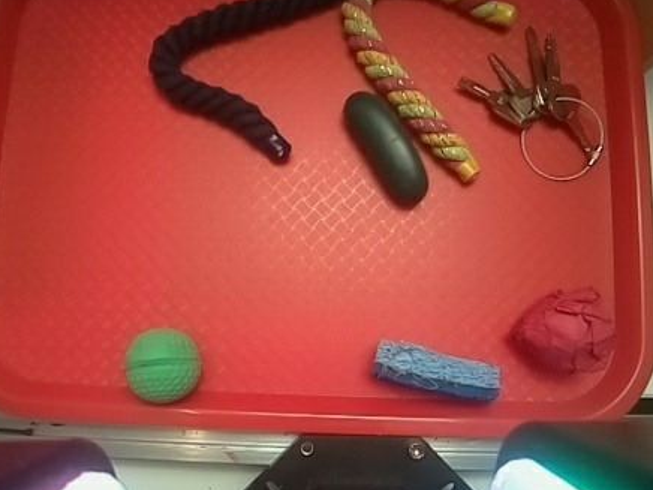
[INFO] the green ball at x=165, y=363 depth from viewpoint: 0.242 meters
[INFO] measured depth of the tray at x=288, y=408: 0.258 meters
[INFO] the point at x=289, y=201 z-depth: 0.289 meters
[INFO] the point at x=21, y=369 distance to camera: 0.264 meters
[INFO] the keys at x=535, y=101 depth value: 0.303 meters
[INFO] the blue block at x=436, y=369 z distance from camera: 0.257 meters
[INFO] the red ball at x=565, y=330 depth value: 0.261 meters
